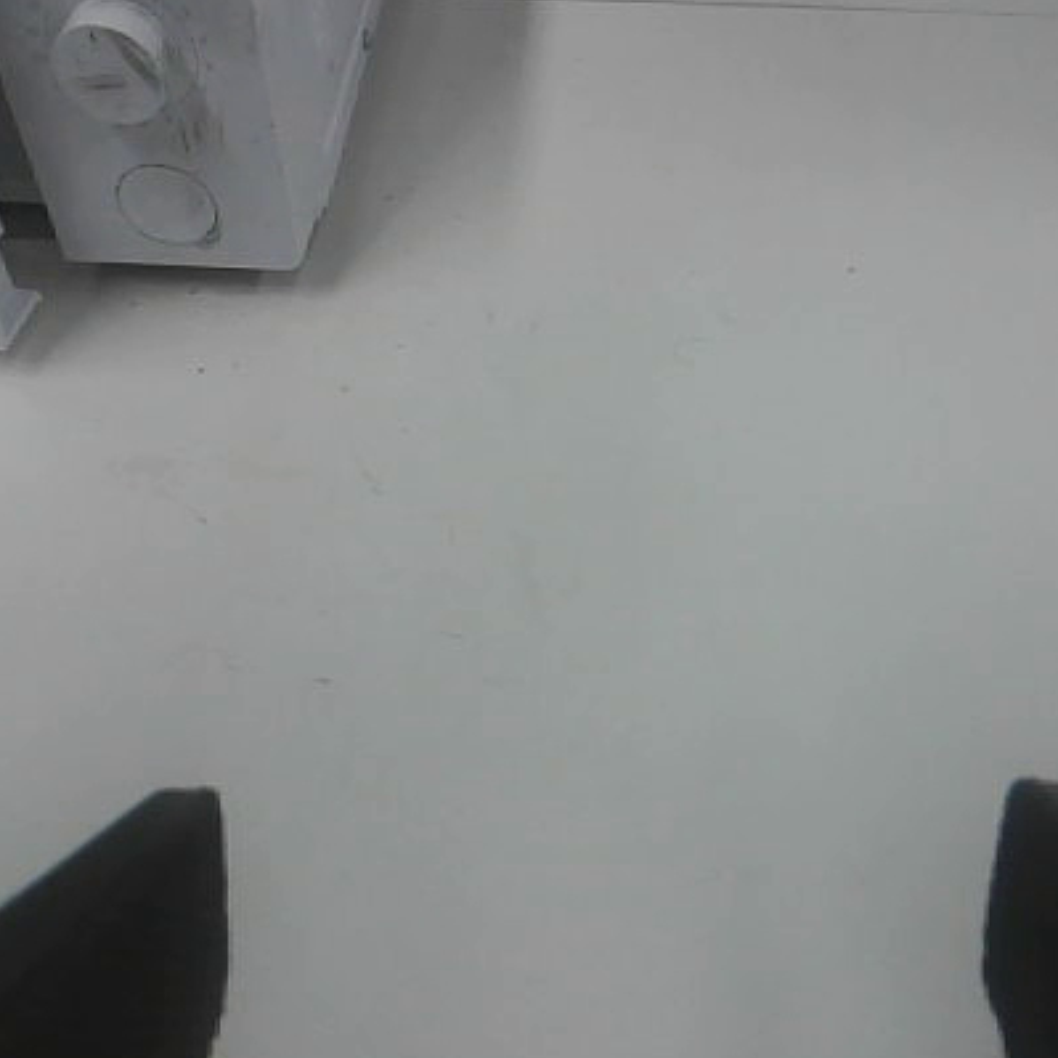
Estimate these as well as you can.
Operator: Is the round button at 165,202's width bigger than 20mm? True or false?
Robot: true
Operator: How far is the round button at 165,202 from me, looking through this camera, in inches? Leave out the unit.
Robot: 19.5
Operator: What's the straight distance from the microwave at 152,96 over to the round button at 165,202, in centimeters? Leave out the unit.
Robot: 5.8
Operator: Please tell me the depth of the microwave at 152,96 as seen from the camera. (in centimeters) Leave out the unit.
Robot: 44.3
